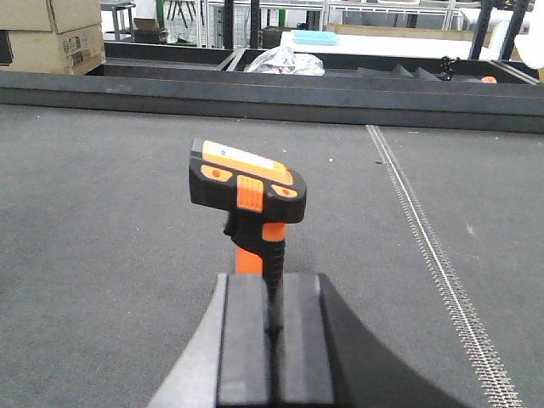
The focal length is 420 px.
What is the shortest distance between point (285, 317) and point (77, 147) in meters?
0.789

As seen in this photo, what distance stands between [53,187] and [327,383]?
0.671 metres

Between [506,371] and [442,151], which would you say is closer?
[506,371]

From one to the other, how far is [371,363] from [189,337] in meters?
0.352

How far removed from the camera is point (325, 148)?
0.827 metres

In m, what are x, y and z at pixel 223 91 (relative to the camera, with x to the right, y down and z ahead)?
(-0.103, -0.224, 0.941)

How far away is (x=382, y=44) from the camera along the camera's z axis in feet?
7.387

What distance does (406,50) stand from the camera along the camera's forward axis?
2117mm

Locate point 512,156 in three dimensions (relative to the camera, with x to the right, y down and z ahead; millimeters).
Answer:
(467, -67, 814)

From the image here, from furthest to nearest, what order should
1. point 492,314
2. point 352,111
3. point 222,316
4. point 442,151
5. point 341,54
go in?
1. point 341,54
2. point 352,111
3. point 442,151
4. point 492,314
5. point 222,316

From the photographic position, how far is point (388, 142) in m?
0.867

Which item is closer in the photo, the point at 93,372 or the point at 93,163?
the point at 93,372

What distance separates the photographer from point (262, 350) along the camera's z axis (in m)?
0.088

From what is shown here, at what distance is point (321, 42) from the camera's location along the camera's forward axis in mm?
2181

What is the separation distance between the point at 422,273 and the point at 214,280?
9.63 inches

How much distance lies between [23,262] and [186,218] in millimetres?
199

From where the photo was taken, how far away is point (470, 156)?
809mm

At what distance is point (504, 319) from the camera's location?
439mm

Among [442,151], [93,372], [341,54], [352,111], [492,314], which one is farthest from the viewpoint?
[341,54]

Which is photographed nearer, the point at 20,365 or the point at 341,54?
the point at 20,365

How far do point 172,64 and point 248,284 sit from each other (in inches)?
72.00

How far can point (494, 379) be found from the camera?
1.230 feet

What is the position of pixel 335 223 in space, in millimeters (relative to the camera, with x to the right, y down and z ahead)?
(93, 44, 593)
